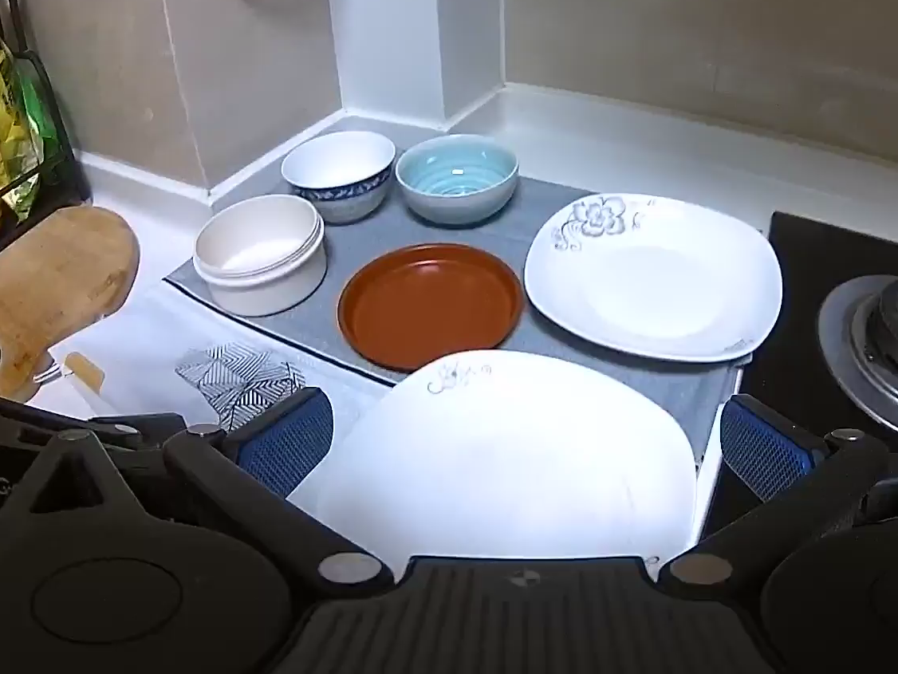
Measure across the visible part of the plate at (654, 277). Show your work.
Actual span ≈ 20.7 cm
Edge pixels: (528, 251), (781, 302)
Span in the image = √((781 - 528)² + (302 - 251)²) = 258 px
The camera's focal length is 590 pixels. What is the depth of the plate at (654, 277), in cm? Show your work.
Depth = focal length × actual span / span in the image = 590 × 20.7 / 258 = 47.3 cm
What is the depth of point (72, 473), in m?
0.066
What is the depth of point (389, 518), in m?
0.305
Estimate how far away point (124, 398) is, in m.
0.350
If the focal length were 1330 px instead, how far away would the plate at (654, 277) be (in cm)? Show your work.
Depth = focal length × actual span / span in the image = 1330 × 20.7 / 258 = 106.7 cm
